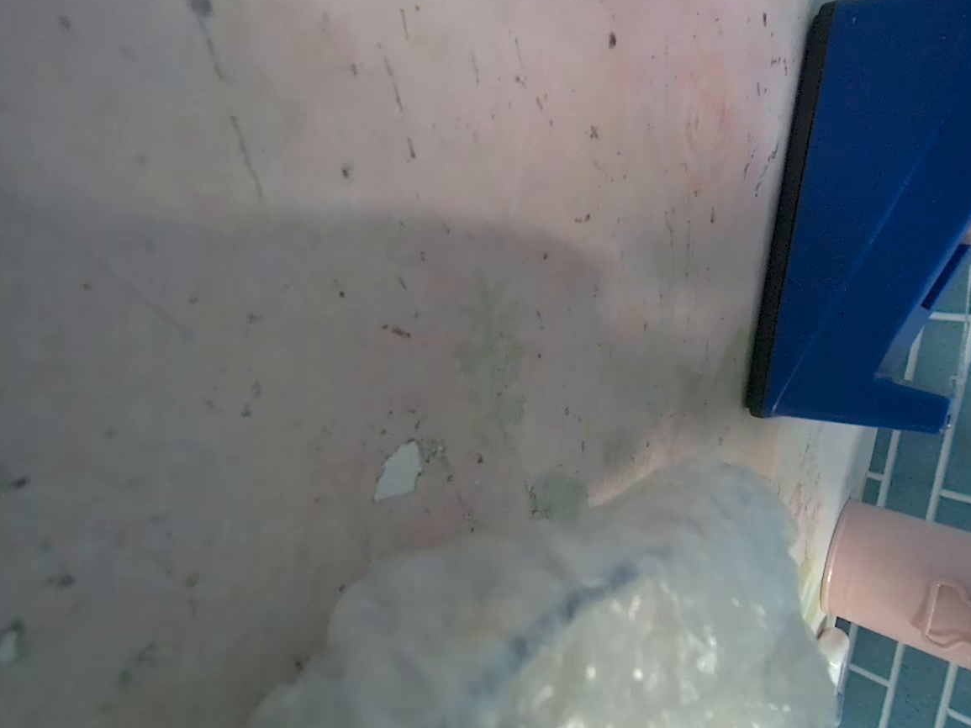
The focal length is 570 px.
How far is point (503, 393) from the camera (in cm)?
12.6
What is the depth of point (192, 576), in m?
0.083
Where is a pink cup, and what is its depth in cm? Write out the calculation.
Pixel: (934, 584)
Edges: (911, 645), (944, 526)
Apparent span = sqrt((944 - 911)^2 + (645 - 526)^2) = 123 px
Real span ≈ 8.4 cm
Distance from the camera = focal length * real span / apparent span = 570 * 8.4 / 123 = 38.9 cm
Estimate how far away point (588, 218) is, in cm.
13.6
